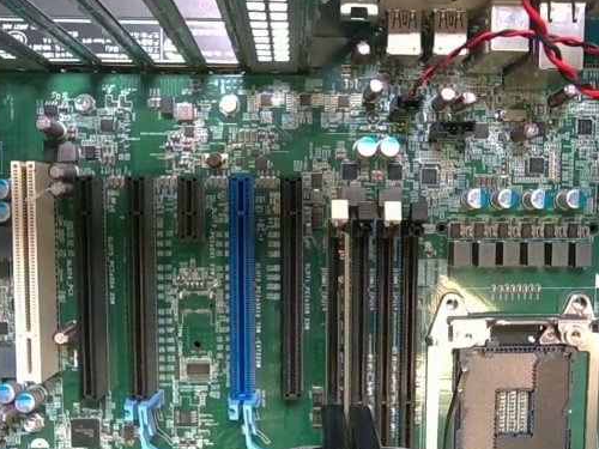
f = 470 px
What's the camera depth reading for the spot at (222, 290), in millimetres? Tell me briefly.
Seen from the camera, the spot at (222, 290) lies at a depth of 198 mm.
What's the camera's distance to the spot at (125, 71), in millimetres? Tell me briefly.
The distance between the lens and the spot at (125, 71) is 195 mm.
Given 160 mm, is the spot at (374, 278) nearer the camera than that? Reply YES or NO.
NO
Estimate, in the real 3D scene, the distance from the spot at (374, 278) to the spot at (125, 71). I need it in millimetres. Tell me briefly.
The distance separating the spot at (374, 278) and the spot at (125, 71) is roughly 133 mm.
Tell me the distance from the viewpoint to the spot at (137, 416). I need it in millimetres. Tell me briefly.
Relative to the camera, the spot at (137, 416) sits at a depth of 187 mm.
